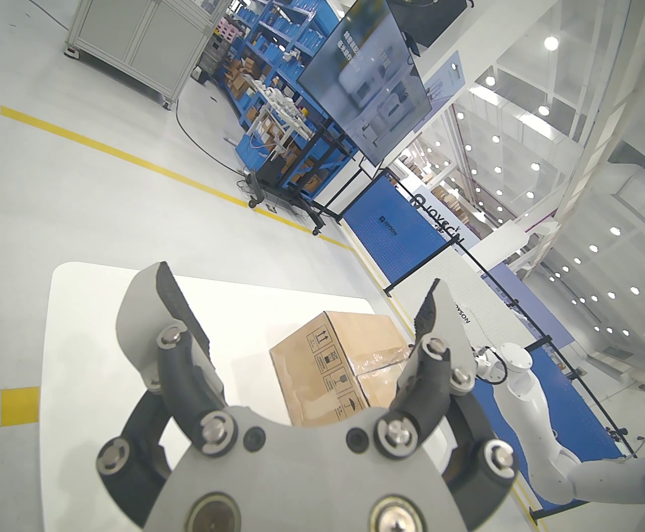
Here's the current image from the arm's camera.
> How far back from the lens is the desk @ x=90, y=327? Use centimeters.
It's 30.4 cm away.
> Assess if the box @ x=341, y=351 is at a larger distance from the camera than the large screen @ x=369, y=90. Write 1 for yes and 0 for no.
0
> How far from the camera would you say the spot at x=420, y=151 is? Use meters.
5.782 m from the camera.
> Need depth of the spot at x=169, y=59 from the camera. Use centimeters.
It's 221.2 cm away.
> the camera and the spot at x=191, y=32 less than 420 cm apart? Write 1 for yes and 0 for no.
1
